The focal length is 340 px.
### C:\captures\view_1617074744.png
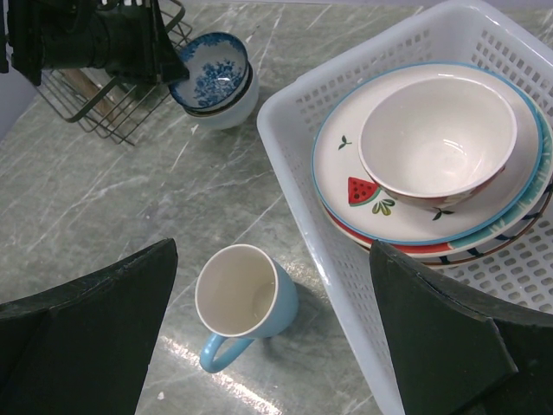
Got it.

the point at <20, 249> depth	59.0 centimetres
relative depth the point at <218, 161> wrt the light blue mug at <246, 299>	13.1 centimetres
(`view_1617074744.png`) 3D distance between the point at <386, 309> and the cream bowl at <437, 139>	21.7 centimetres
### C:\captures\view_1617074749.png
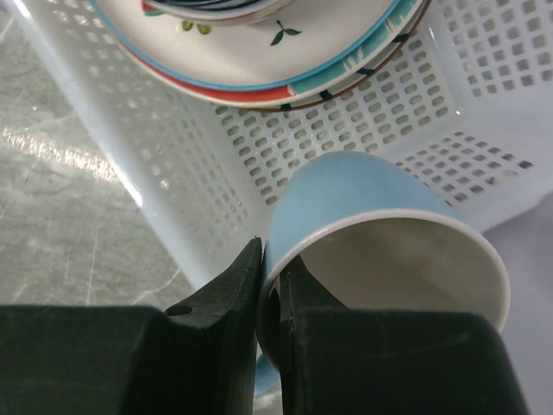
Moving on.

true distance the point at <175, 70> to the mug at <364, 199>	15.0 centimetres
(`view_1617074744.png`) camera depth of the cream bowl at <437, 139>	29.1 centimetres
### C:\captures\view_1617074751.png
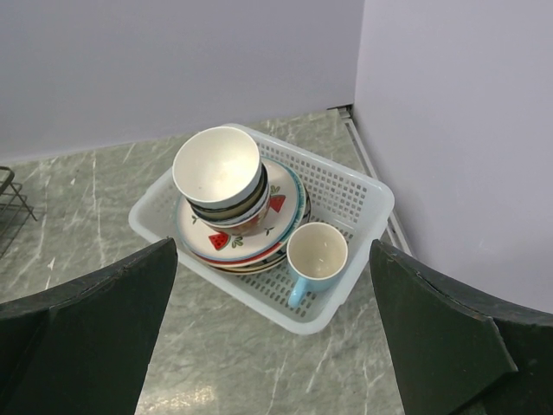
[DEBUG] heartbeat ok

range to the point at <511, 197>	34.8 centimetres
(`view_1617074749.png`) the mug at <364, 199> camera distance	10.6 centimetres
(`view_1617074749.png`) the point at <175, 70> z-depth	20.0 centimetres
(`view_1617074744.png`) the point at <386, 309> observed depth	12.5 centimetres
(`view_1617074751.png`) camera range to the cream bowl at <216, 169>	45.8 centimetres
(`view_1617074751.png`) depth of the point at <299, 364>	48.0 centimetres
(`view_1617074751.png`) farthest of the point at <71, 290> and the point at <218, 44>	the point at <218, 44>
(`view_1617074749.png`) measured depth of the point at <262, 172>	28.7 centimetres
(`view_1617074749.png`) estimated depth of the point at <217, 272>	20.9 centimetres
